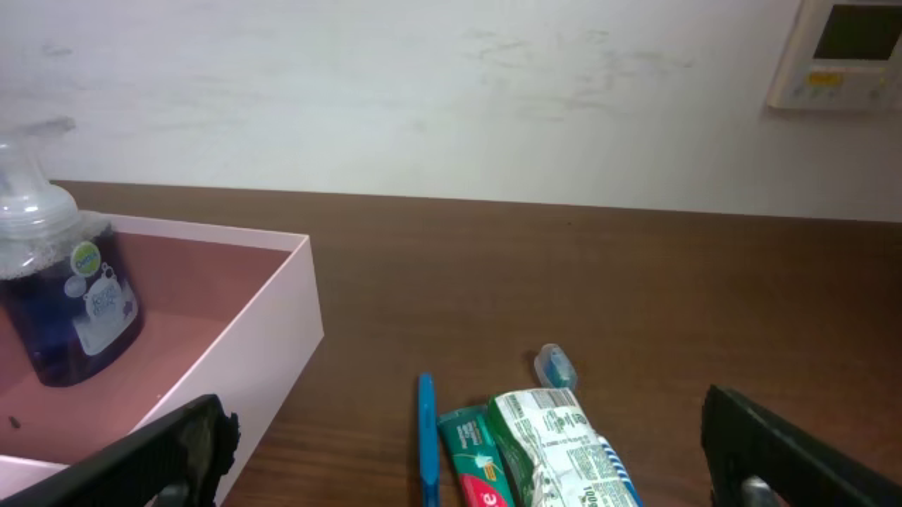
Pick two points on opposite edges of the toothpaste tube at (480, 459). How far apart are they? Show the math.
Real span ≈ 2.6 cm
Endpoints: (455, 467), (498, 454)
Apparent span = √((498 - 455)² + (467 - 454)²) = 45 px
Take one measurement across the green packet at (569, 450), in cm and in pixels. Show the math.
Real span ≈ 5.4 cm
Endpoints: (513, 475), (601, 437)
Apparent span = √((601 - 513)² + (475 - 437)²) = 96 px
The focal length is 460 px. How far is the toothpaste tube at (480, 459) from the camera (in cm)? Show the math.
Depth = focal length · real span / apparent span = 460 · 2.6 / 45 = 26.6 cm
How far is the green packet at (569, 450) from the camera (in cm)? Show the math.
Depth = focal length · real span / apparent span = 460 · 5.4 / 96 = 25.9 cm
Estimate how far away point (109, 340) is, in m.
0.328
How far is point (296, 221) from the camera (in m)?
0.557
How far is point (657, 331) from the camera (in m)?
0.389
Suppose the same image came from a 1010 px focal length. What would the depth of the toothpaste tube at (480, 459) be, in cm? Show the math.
Depth = focal length · real span / apparent span = 1010 · 2.6 / 45 = 58.4 cm
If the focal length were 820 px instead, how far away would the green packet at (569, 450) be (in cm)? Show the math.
Depth = focal length · real span / apparent span = 820 · 5.4 / 96 = 46.1 cm
